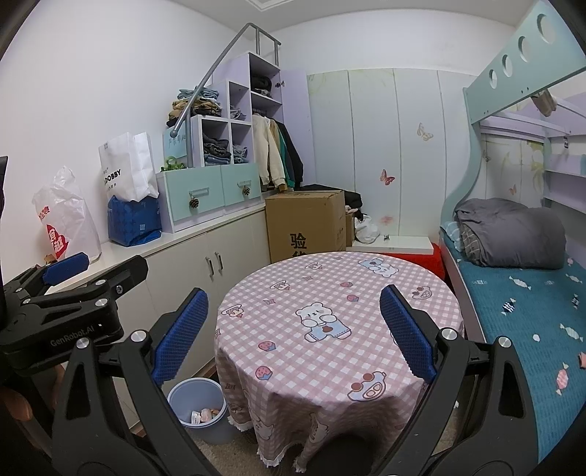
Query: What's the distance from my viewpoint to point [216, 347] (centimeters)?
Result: 39.0
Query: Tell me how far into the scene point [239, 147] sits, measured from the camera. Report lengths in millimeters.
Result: 1486
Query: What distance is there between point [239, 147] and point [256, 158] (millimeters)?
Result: 142
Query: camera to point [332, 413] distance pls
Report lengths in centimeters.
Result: 23.5
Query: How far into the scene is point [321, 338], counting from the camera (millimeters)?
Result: 375
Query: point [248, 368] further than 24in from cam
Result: no
